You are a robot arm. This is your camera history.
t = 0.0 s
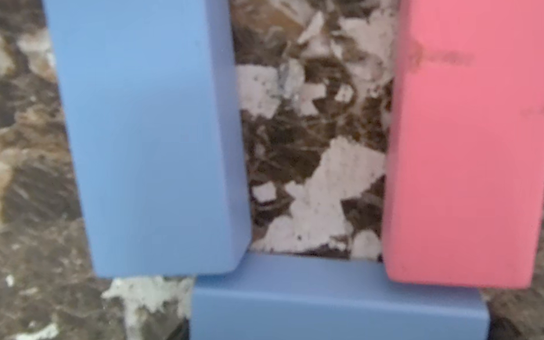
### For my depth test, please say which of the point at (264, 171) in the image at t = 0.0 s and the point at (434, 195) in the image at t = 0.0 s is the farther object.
The point at (264, 171) in the image at t = 0.0 s, by depth.

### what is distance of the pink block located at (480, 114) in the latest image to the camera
That's 6.4 centimeters.

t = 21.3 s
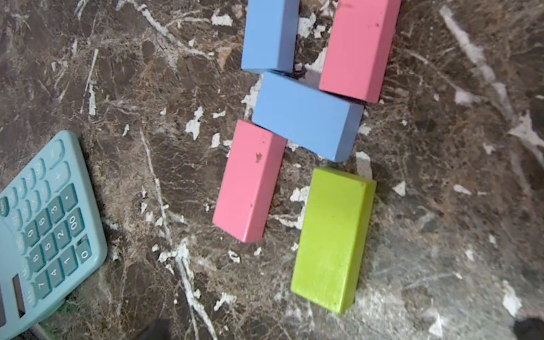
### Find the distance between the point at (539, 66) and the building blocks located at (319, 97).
Roughly 10.2 centimeters in a straight line.

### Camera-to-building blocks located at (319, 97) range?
Looks like 19.7 centimeters.

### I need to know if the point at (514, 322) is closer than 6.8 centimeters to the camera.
no

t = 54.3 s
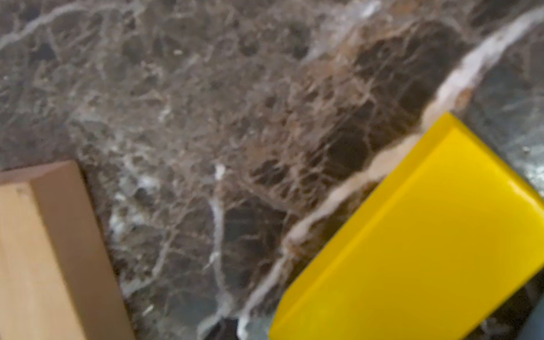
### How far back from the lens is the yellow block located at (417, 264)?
About 7.6 centimeters.

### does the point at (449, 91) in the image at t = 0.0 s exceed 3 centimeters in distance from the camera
yes

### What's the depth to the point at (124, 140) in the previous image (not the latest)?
Looks like 33.7 centimeters.

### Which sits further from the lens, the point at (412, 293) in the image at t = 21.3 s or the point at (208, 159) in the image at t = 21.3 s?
The point at (208, 159) in the image at t = 21.3 s is further away.

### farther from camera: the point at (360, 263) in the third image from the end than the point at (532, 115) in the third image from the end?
yes

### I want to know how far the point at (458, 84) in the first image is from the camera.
6.4 centimeters or so.

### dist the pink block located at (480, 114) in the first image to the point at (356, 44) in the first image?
They're about 2.9 centimeters apart.

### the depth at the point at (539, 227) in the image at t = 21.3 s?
The point at (539, 227) in the image at t = 21.3 s sits about 14.5 centimeters away.

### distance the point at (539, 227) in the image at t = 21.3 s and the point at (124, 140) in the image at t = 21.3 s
I'd say 29.7 centimeters.

